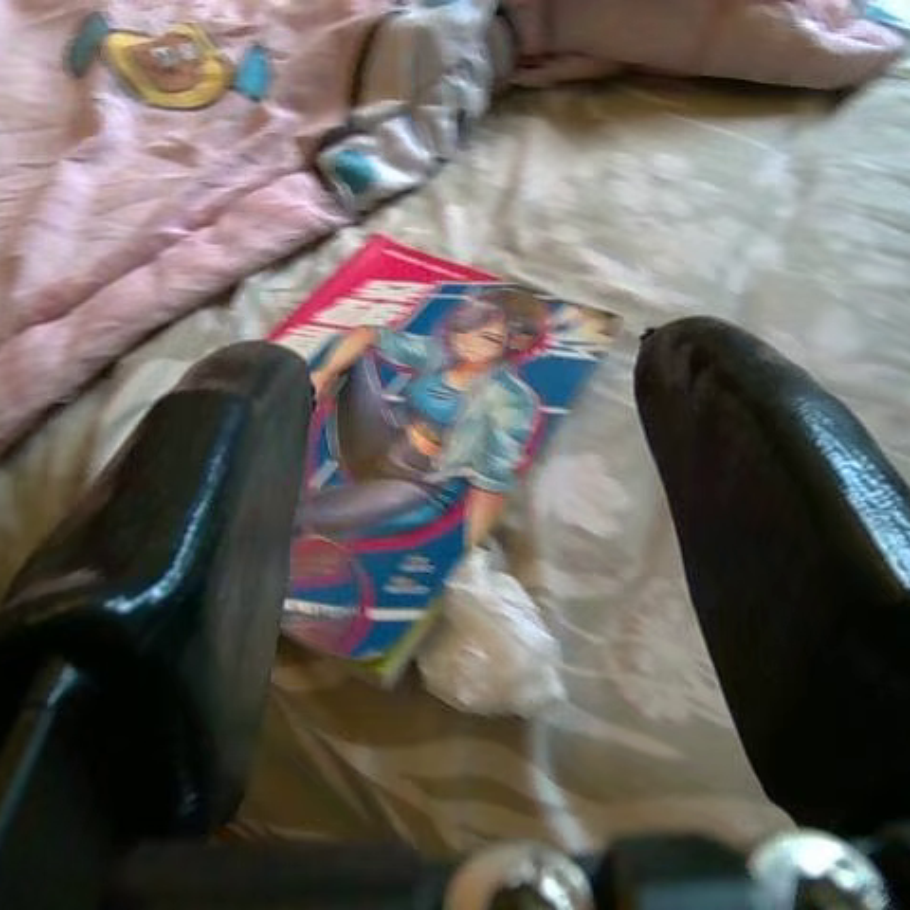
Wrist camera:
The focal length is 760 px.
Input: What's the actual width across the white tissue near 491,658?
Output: Maybe 1.9 inches.
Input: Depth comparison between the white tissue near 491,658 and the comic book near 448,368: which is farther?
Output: The comic book is further away.
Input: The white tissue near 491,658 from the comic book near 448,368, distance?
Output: Best guess: 5.6 inches.
